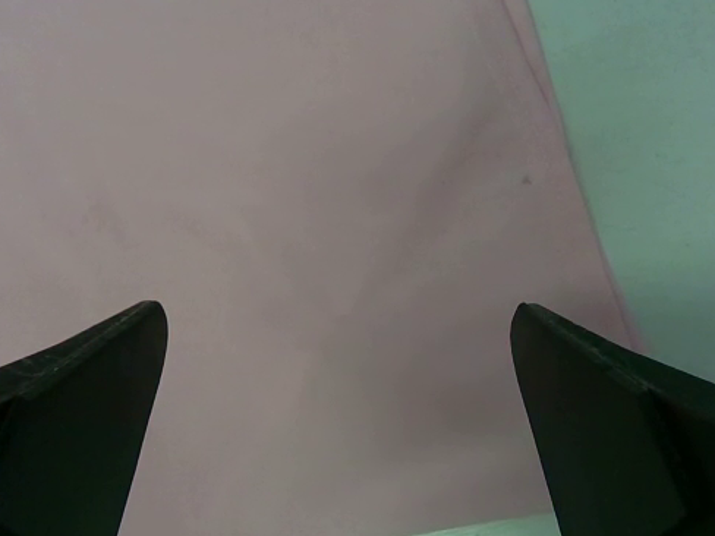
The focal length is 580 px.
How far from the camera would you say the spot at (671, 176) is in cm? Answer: Somewhere near 24.1 centimeters.
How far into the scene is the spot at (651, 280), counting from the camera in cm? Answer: It's roughly 24.0 centimeters from the lens.
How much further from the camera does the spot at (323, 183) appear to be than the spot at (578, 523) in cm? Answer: Estimated 16.2 centimeters.
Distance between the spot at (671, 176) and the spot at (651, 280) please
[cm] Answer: My estimate is 4.4 centimeters.
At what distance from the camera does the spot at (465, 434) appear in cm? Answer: 25.2 centimeters, roughly.
